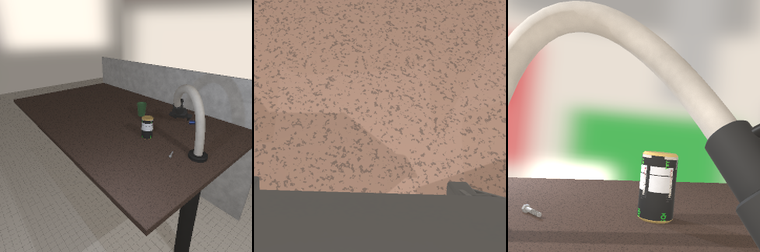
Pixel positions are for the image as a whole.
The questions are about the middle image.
Compute the depth of pixel <322, 65> in camera coordinates. No need to be exact.
Estimated at 185 mm.
From the camera's point of view, which is nearer: pixel <402, 60> or pixel <397, 156>?
Pixel <397, 156>, it seems.
Range to pixel <335, 93>? No need to be exact.
I'd say 177 mm.
What is the depth value of pixel <315, 3>? No need to be exact.
Around 210 mm.
Checking: how far is pixel <326, 122> from my camera right now? No need to be exact.
168 mm from the camera.
Pixel <419, 55> is how far from the camera? No need to be exact.
Its depth is about 198 mm.
